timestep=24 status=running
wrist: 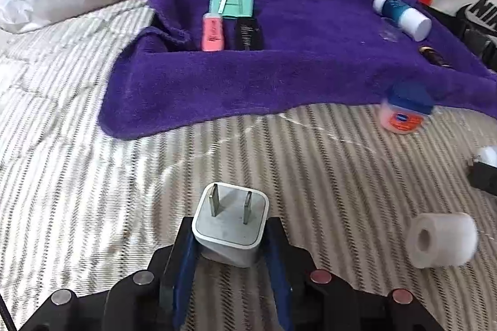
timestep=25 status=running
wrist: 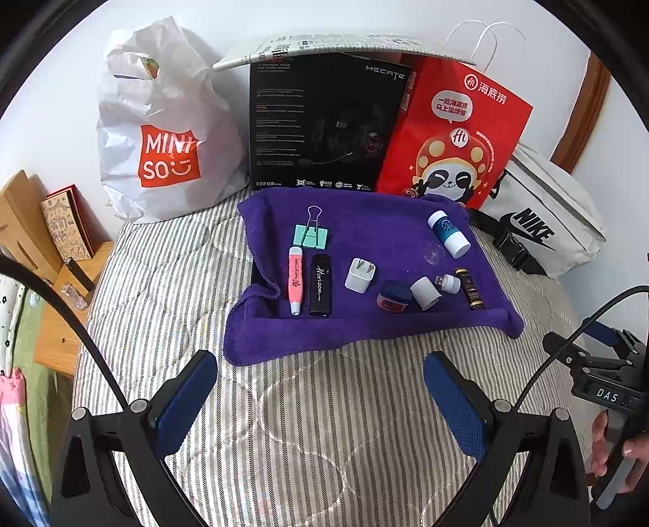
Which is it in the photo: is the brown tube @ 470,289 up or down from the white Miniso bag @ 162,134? down
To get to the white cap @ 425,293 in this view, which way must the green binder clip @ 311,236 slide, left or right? right
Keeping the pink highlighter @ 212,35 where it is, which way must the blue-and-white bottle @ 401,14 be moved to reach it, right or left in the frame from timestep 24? left
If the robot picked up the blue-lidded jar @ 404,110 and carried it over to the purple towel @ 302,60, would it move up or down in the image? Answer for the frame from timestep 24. up
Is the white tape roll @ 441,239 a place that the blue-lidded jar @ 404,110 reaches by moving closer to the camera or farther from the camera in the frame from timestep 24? closer
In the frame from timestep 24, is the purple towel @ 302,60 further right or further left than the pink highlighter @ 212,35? right
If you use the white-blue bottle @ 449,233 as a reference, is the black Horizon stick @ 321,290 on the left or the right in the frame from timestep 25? left
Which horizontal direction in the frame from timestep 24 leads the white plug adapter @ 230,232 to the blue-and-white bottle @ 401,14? right
